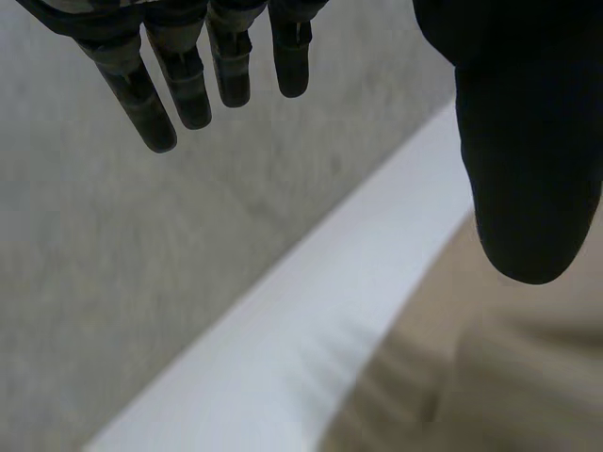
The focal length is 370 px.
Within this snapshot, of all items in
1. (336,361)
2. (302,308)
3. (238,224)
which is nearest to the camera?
(336,361)

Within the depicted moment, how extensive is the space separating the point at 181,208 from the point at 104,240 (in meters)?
0.133

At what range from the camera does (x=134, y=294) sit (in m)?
0.623

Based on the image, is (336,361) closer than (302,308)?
Yes

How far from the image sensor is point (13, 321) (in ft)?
1.837

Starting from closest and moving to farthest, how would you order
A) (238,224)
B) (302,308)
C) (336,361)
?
1. (336,361)
2. (302,308)
3. (238,224)

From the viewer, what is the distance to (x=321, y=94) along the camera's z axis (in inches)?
29.12

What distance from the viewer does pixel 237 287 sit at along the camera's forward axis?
27.19 inches

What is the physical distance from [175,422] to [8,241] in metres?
0.371

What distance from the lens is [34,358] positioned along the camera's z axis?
0.572 meters

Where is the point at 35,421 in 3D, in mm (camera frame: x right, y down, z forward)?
(-420, 303, 577)

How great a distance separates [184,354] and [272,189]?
13.28 inches

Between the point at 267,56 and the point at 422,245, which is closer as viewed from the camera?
the point at 422,245

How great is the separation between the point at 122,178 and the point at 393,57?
0.604 metres

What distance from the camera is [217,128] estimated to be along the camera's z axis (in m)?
0.665

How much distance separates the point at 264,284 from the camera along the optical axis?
0.675 m

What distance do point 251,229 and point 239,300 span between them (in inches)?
5.32

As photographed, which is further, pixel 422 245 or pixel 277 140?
pixel 277 140

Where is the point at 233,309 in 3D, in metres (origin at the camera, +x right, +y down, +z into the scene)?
(-0.126, 0.147, 0.675)

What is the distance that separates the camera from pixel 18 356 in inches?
22.22

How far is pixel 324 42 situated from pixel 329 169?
25.2 cm

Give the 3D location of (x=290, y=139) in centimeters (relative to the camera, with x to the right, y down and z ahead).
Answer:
(-2.3, -17.4, 71.9)

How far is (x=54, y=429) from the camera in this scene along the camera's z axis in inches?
23.12
